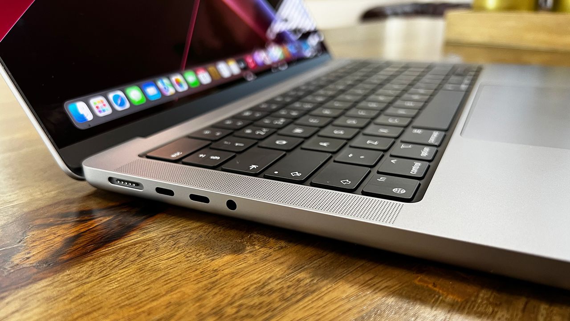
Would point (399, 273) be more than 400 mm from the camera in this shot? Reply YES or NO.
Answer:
NO
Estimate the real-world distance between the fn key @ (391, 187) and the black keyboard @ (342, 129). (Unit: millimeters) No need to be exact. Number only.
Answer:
67
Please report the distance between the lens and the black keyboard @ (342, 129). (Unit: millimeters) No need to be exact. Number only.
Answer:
246
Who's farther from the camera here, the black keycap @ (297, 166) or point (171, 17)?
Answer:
point (171, 17)
